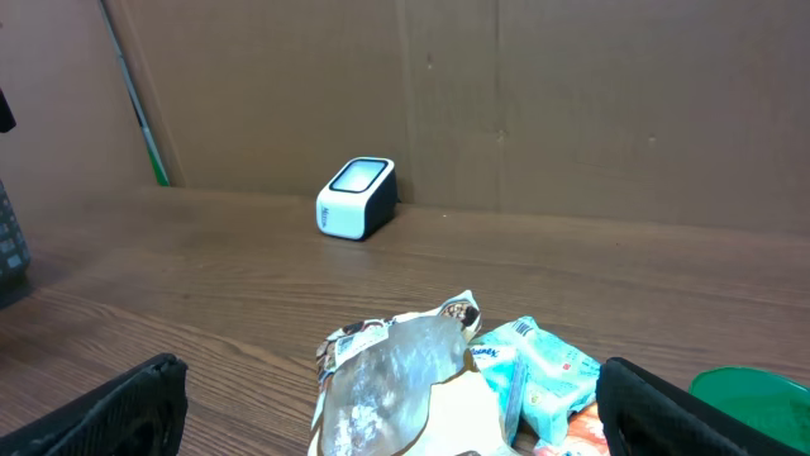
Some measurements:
the packet @ (x=563, y=371) forward separation from fingertips along the tool axis:
159 mm
sideways offset of the packet @ (x=563, y=371) from fingertips:
right: 119 mm
